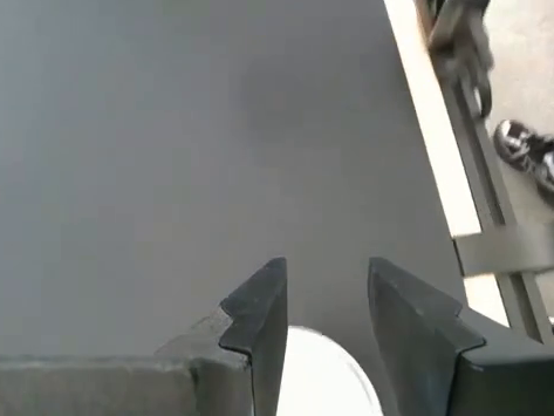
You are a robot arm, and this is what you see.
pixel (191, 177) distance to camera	10 in
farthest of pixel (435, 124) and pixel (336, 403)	pixel (435, 124)
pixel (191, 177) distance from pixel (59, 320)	5 in
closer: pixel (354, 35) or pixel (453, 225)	pixel (453, 225)
